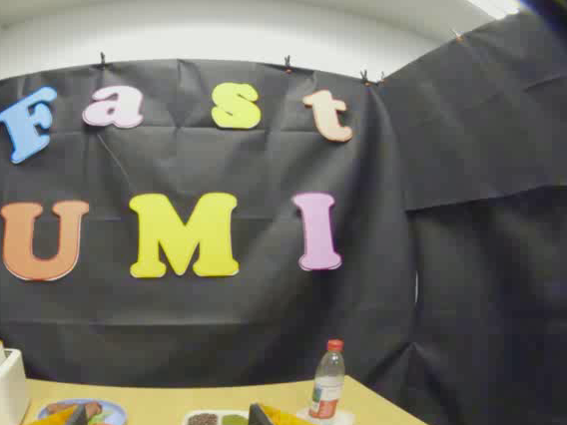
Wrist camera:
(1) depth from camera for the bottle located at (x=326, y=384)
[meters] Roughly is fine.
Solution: About 0.55 meters
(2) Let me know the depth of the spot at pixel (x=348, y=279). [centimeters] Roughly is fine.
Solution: About 113 centimeters
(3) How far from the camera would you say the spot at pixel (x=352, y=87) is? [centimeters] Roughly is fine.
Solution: About 144 centimeters
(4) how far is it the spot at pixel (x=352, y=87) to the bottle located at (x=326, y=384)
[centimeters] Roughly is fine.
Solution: About 142 centimeters
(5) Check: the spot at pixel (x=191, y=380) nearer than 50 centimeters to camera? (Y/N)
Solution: N
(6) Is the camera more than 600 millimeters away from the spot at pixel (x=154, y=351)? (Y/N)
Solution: Y
